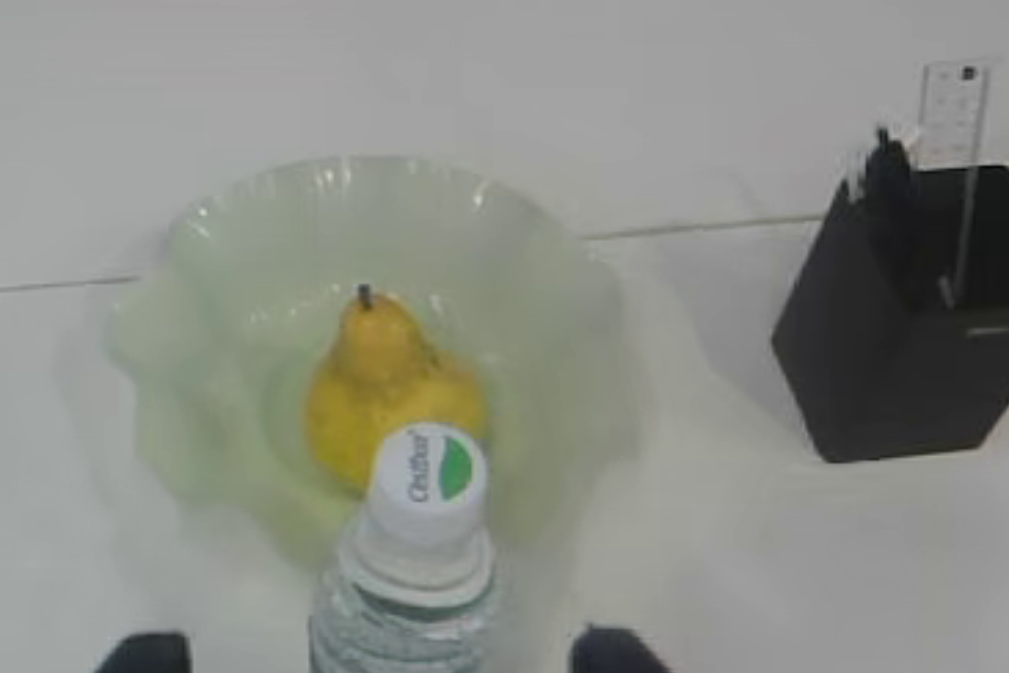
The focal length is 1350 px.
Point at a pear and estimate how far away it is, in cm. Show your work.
Pixel: (384, 376)
Edge pixels: (326, 465), (435, 347)
Size in the image = √((435 - 326)² + (465 - 347)²) = 161 px
Actual size ≈ 6.5 cm
Distance from the camera = focal length × actual size / size in the image = 1350 × 6.5 / 161 = 54.5 cm
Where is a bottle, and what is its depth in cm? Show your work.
Pixel: (401, 621)
Edge pixels: (317, 588), (494, 628)
Size in the image = √((494 - 317)² + (628 - 588)²) = 181 px
Actual size ≈ 5.5 cm
Distance from the camera = focal length × actual size / size in the image = 1350 × 5.5 / 181 = 41.0 cm
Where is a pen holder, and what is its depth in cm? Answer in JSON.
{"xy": [897, 373], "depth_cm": 54.1}
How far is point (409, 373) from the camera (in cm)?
52.3
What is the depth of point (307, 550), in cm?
54.8
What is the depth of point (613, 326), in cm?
56.6
